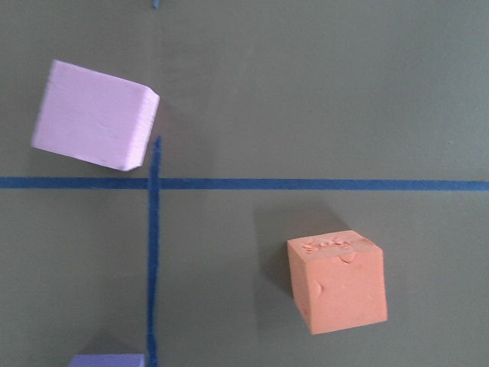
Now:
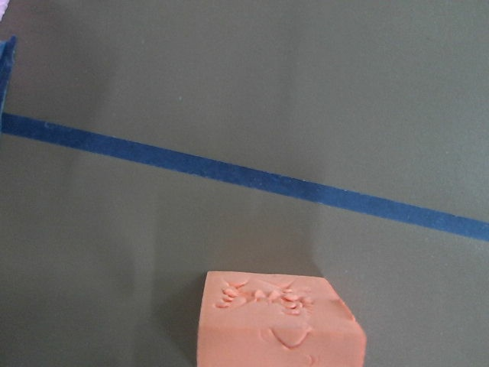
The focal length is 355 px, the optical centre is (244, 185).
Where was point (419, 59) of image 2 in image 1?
[381, 99]
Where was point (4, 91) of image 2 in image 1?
[159, 166]
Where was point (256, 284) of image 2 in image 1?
[318, 240]
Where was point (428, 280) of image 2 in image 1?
[409, 219]
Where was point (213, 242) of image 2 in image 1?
[288, 224]
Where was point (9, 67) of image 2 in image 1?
[159, 152]
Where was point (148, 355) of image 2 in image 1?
[264, 294]
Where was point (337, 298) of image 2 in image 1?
[363, 238]
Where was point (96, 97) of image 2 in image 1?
[210, 158]
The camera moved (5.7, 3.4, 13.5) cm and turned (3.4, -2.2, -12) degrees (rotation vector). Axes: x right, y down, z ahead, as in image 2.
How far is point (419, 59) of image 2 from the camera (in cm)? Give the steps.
Match in image 1: (381, 99)
Lens distortion: small
Without the rotation = (381, 99) rotated by (-3.4, 2.2, 12) degrees = (408, 151)
Disparity in y = 151 - 59 = 92 px
Pixels from centre = 151 - 185 = -34 px
Depth = (focal length * move down - pixels from centre * move ahead) / disparity = (355 * 3.4 - (-34) * 13.5) / 92 = (1207 - (-459)) / 92 = 1666 / 92 = 18.1 cm
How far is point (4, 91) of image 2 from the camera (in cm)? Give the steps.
Match in image 1: (159, 166)
Lens distortion: small
Without the rotation = (159, 166) rotated by (-3.4, 2.2, 12) degrees = (177, 171)
Disparity in x = 177 - 4 = 173 px
Pixels from centre = 177 - 244 = -67 px
Depth = (focal length * move right - pixels from centre * move ahead) / disparity = (355 * 5.7 - (-67) * 13.5) / 173 = (2023.5 - (-904.5)) / 173 = 2928 / 173 = 16.9 cm
